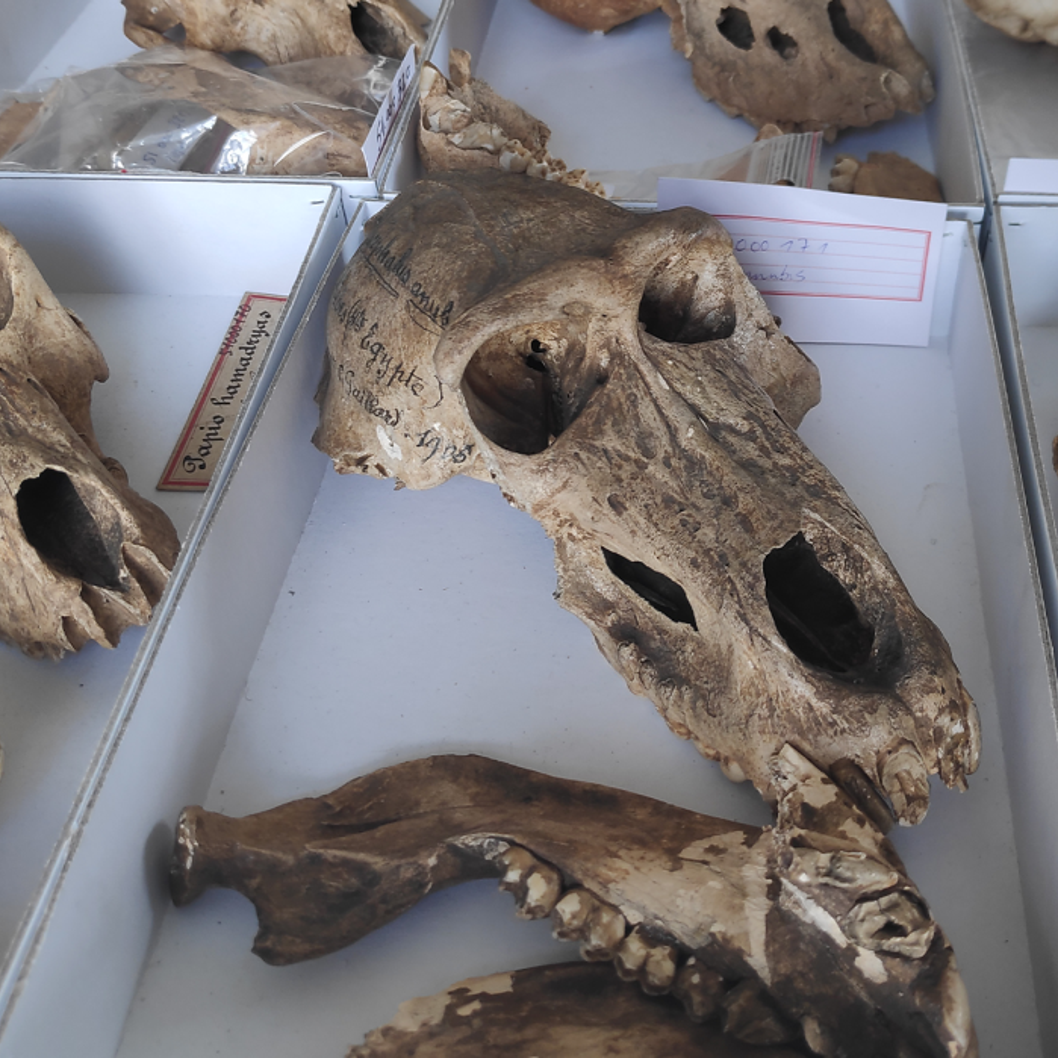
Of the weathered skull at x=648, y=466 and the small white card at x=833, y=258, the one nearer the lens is the weathered skull.
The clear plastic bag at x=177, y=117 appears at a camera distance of 433 mm.
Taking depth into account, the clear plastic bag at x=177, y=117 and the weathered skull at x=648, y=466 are 218 mm apart.
